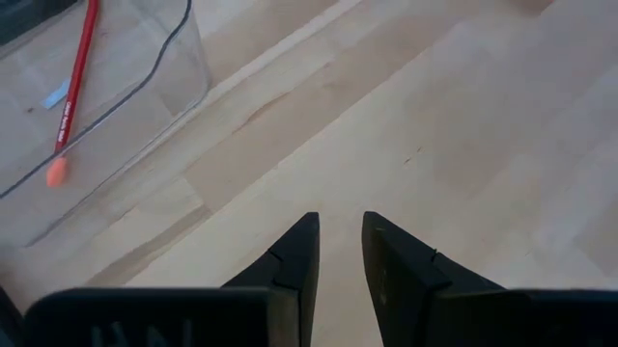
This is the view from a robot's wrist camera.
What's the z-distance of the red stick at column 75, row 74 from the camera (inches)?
10.9
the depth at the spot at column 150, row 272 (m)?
0.262
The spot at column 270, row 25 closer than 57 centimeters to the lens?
Yes.
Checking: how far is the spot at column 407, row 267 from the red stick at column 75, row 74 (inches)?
13.0
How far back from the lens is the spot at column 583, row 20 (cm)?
34.2
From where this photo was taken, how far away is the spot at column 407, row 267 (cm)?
6.9
